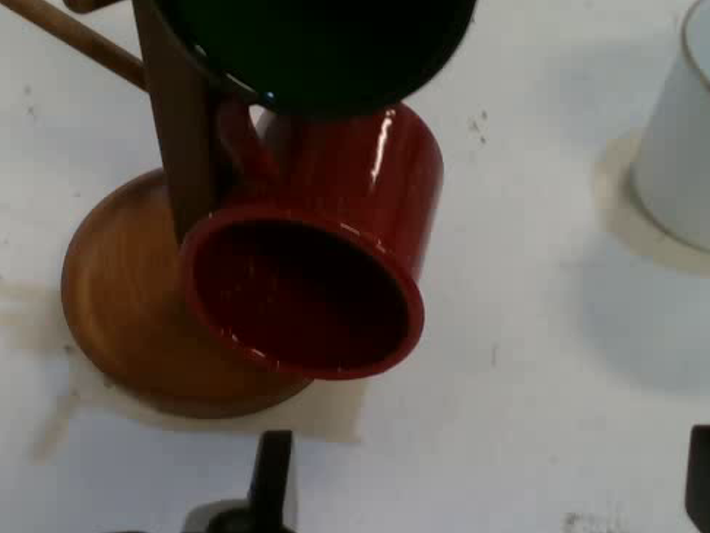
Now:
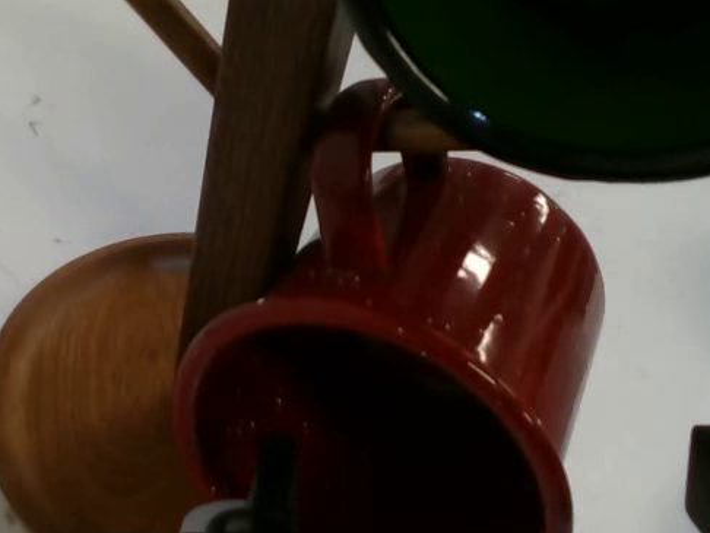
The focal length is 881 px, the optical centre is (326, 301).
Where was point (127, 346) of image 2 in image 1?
[148, 257]
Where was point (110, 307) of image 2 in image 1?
[128, 233]
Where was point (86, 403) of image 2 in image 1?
[132, 302]
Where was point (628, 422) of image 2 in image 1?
[515, 215]
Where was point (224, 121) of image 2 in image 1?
[158, 110]
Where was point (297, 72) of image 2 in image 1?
[190, 74]
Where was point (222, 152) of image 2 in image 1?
[164, 127]
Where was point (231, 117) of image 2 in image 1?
[162, 106]
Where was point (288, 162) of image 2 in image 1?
[204, 125]
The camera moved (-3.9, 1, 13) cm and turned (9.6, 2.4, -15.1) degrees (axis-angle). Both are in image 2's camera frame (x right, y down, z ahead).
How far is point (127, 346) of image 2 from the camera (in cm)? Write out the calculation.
Match in image 1: (148, 257)
Lens distortion: small
With the camera's turn undone = (148, 257) rotated by (-9.6, -2.4, 15.1) degrees = (108, 353)
Shift in x = 108 - 127 = -19 px
Pixels from centre = 108 - 326 = -218 px
Depth = (focal length × move right - pixels from centre × move ahead) / shift = (881 × (-3.9) - (-218) × 13) / (-19) = (-3435.9 - (-2834)) / (-19) = -601.9 / (-19) = 31.7 cm
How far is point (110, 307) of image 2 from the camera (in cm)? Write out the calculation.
Match in image 1: (128, 233)
Lens distortion: small
With the camera's turn undone = (128, 233) rotated by (-9.6, -2.4, 15.1) degrees = (95, 325)
Shift in y = 325 - 307 = 18 px
Pixels from centre = 325 - 301 = 24 px
Depth = (focal length × move down - pixels from centre × move ahead) / shift = (881 × 1 - 24 × 13) / 18 = (881 - 312) / 18 = 569 / 18 = 31.6 cm
